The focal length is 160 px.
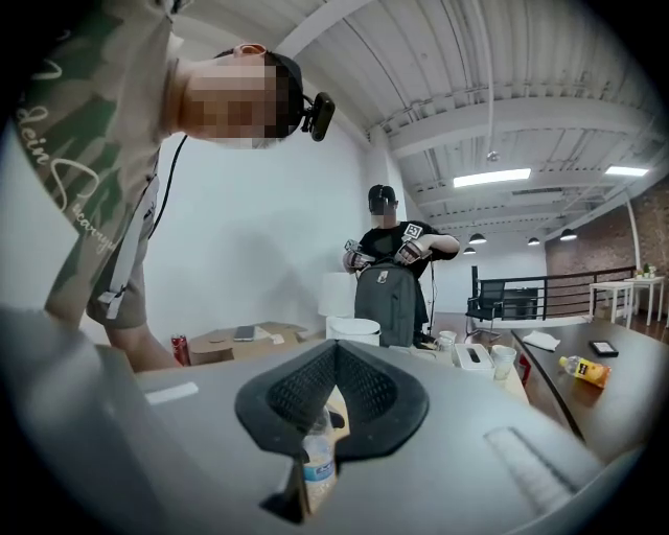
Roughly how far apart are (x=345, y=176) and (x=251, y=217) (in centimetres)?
99.1

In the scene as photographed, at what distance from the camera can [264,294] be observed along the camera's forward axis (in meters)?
0.726

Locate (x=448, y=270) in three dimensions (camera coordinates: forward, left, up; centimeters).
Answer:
(467.9, -377.3, -17.9)

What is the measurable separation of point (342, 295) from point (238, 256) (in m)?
0.489

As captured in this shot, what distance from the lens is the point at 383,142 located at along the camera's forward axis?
61.37 inches

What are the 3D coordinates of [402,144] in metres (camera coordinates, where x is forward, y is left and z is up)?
(1.580, -0.808, 1.477)

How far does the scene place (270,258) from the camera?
29.99 inches

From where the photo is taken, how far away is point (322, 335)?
93.8 centimetres

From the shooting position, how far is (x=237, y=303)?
24.48 inches

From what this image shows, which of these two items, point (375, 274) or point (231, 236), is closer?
point (231, 236)

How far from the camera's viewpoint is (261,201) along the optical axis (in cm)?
73.5

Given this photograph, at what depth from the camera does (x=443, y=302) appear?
15.127ft

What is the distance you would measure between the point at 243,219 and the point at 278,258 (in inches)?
10.29

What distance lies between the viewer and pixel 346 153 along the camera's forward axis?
1.370 m

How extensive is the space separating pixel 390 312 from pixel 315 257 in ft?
1.845

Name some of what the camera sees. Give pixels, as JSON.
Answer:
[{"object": "bottle", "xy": [319, 461]}]

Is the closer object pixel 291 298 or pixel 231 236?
pixel 231 236

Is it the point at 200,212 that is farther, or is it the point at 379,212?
the point at 379,212
